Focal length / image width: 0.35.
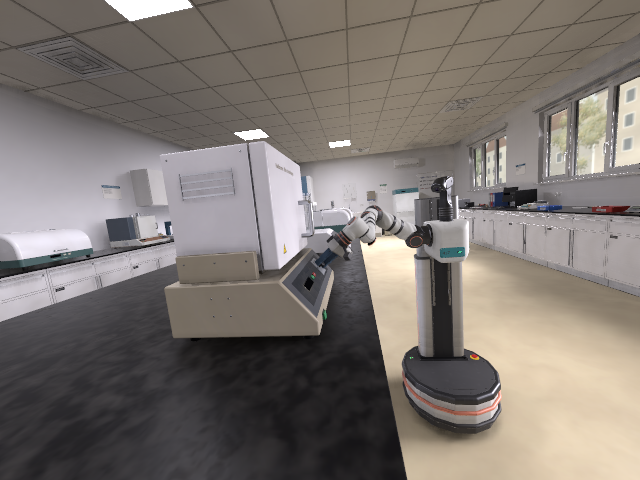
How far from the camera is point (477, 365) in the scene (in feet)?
4.61

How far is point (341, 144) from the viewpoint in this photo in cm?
692.9

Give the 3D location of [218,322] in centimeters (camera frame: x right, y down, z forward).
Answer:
(-28.1, 22.8, 68.5)

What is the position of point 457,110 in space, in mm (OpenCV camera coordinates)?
(2780, -2618, 5011)

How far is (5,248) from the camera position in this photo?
88.42 inches

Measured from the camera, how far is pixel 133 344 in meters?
0.76

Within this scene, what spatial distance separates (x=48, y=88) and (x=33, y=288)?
2397 millimetres

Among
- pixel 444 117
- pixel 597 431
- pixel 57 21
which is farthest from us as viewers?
pixel 444 117

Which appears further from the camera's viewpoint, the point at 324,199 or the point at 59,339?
the point at 324,199

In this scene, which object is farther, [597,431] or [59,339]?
[597,431]

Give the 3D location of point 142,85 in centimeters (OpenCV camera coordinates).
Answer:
(-219.5, -191.0, 306.5)

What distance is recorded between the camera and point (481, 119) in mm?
5843

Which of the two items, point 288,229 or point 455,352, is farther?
point 455,352

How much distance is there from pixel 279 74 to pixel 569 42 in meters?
3.54

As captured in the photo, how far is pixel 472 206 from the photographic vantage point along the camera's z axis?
632.4cm

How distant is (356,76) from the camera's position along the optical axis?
3.33m

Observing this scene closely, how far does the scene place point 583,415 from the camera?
4.280 feet

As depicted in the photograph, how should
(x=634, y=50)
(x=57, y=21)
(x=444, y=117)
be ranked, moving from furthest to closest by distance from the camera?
(x=444, y=117) → (x=634, y=50) → (x=57, y=21)

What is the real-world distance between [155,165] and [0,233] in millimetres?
2792

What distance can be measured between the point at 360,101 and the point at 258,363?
14.725 ft

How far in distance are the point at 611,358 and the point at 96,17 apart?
4.64m

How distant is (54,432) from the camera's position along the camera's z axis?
0.45 m

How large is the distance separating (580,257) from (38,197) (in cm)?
673.7
